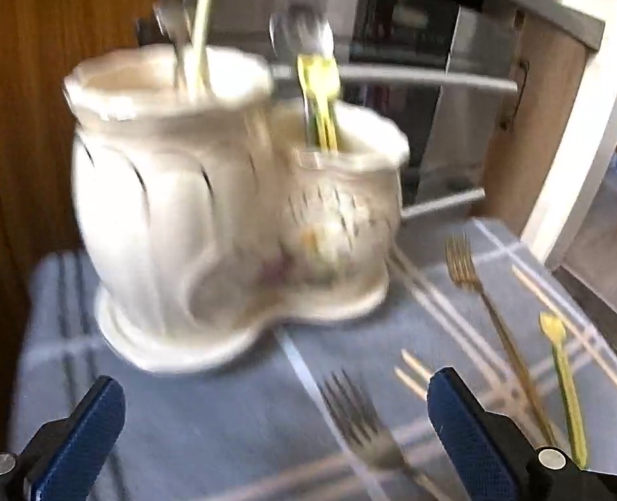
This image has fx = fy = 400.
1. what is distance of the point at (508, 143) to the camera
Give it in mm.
About 751 mm.
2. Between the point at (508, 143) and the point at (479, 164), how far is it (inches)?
It comes to 4.1 in.
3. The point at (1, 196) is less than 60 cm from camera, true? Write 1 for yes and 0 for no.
1
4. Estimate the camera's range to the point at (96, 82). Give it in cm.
Close to 14.1 cm.
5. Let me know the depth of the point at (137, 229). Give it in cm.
The point at (137, 229) sits about 13.8 cm away.
